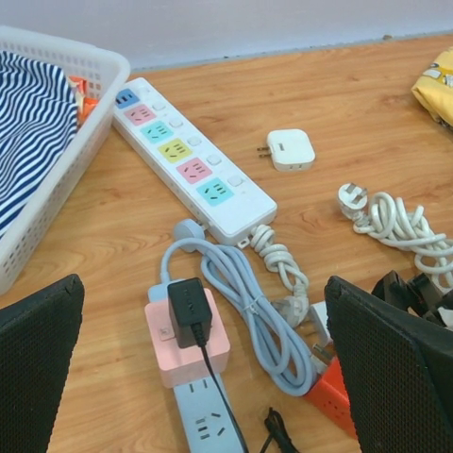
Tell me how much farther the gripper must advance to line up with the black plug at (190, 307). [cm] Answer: 6.4 centimetres
